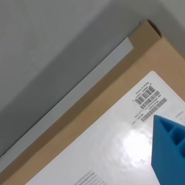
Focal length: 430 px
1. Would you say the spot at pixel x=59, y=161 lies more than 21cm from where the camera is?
Yep.
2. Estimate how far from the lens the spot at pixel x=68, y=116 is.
33.0cm, roughly.
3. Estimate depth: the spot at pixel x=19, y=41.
I'd estimate 35.4cm.
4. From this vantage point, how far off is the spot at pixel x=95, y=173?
Its depth is about 33.3cm.
